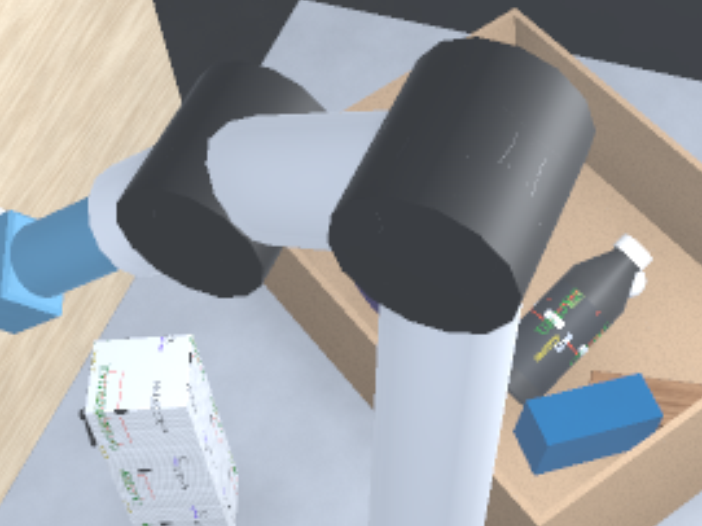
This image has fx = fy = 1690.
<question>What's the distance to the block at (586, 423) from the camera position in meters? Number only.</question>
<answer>1.24</answer>
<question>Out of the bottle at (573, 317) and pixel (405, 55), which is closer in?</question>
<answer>bottle at (573, 317)</answer>
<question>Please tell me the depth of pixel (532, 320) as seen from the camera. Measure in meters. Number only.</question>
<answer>1.32</answer>
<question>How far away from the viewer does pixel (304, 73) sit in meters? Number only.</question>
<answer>1.61</answer>
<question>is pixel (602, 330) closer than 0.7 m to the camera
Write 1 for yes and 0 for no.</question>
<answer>0</answer>
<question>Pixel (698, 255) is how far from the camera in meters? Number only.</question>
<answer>1.41</answer>
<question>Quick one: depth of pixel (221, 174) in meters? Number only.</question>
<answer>0.75</answer>
